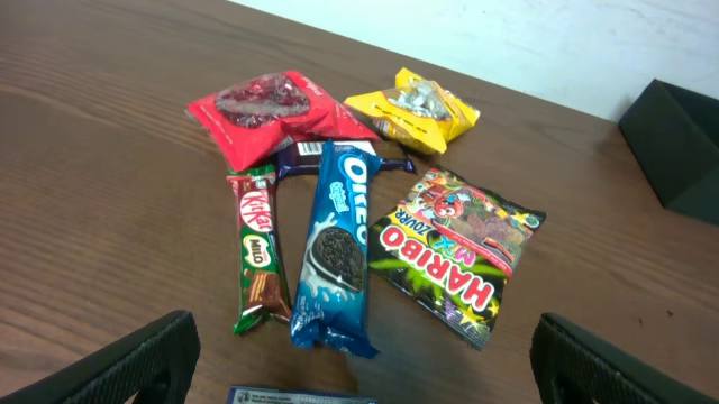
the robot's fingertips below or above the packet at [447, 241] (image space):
below
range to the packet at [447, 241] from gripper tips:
8.4 in
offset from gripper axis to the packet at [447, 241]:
right: 2.7 in, down: 3.4 in
